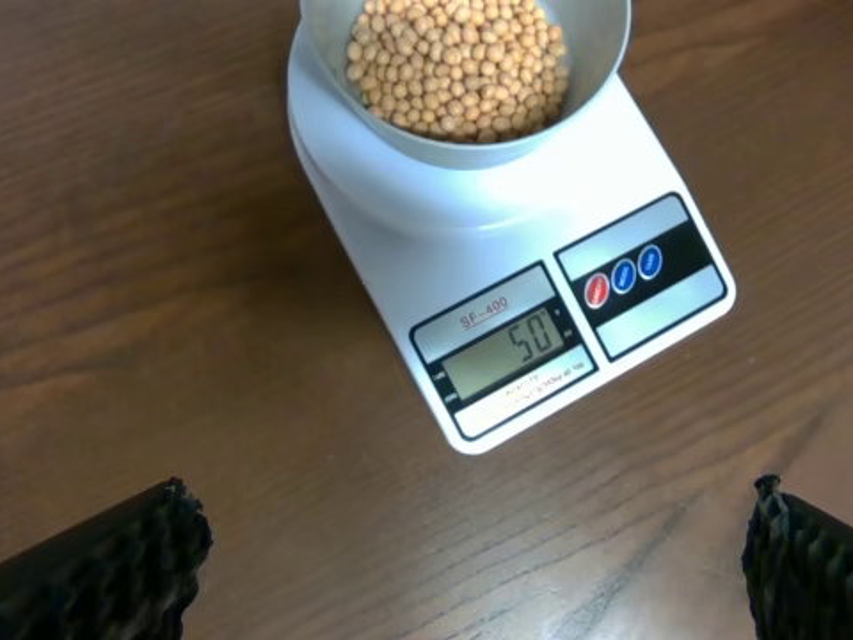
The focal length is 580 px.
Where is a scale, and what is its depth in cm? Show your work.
Pixel: (534, 301)
Edges: (352, 261), (638, 111)
Apparent span = sqrt((638 - 352)**2 + (261 - 111)**2) = 323 px
Actual span ~ 15.1 cm
Depth = focal length * actual span / apparent span = 580 * 15.1 / 323 = 27.1 cm
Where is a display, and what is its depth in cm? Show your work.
Pixel: (521, 345)
Edges: (451, 379), (553, 328)
Apparent span = sqrt((553 - 451)**2 + (379 - 328)**2) = 114 px
Actual span ~ 5.0 cm
Depth = focal length * actual span / apparent span = 580 * 5.0 / 114 = 25.4 cm
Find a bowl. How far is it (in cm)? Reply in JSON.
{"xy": [601, 29], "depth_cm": 22.6}
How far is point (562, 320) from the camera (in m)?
0.257
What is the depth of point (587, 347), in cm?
25.8
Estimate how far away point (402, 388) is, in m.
0.264
